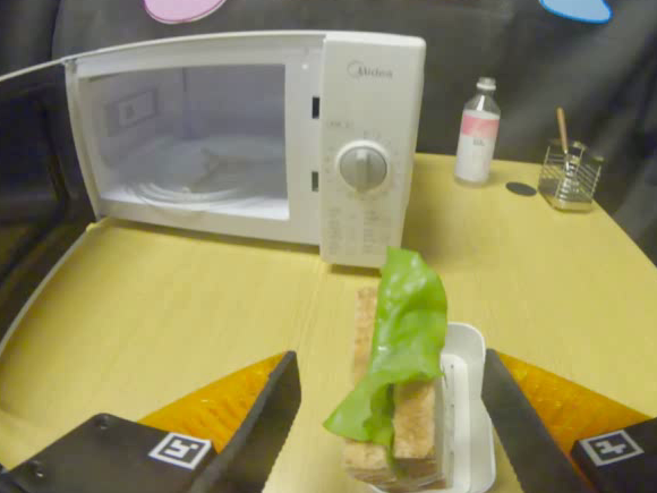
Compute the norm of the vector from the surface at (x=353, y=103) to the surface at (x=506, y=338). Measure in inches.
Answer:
11.0 inches
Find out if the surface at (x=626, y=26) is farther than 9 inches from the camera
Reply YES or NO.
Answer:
YES
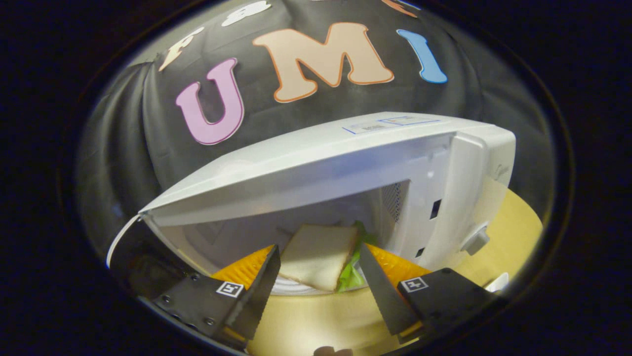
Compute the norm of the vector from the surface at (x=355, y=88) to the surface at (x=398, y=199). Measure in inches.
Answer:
15.9 inches
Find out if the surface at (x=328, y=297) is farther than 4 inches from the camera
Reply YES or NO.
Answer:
YES
